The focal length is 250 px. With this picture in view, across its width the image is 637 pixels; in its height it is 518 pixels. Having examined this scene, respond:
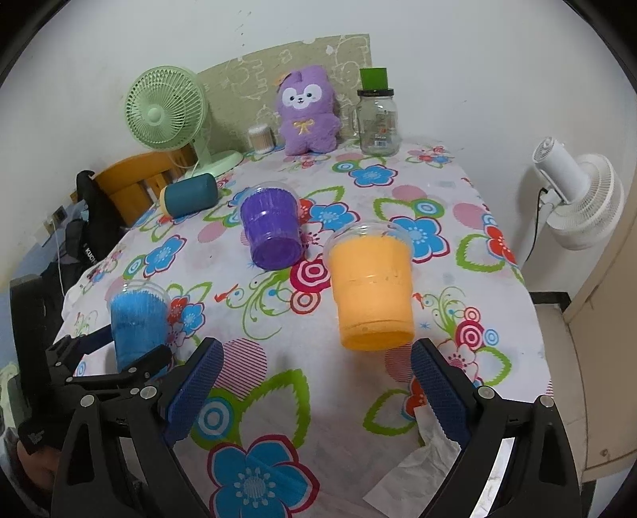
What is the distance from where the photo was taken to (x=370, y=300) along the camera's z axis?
0.156 m

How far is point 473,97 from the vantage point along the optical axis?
39.2cm

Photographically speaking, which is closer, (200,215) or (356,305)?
(356,305)

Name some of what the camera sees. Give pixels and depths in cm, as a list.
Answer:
- orange cup (370, 285): 16.0 cm

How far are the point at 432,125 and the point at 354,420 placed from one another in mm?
635

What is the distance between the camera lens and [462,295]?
204 mm

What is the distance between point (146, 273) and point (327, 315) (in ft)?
0.958

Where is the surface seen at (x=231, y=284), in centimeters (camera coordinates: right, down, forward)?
(-9.5, 1.3, 26.5)

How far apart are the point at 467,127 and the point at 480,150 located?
75 millimetres

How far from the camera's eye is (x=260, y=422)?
0.520 feet

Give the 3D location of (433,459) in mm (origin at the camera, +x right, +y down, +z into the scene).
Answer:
(78, 125, 115)

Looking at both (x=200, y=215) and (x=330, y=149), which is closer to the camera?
(x=200, y=215)

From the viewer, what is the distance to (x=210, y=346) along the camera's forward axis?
10.1cm

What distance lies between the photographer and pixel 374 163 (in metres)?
0.429

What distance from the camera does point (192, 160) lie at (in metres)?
0.652

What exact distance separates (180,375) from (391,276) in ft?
0.451

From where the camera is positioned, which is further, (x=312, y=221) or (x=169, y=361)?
(x=312, y=221)

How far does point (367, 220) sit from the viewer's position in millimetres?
303
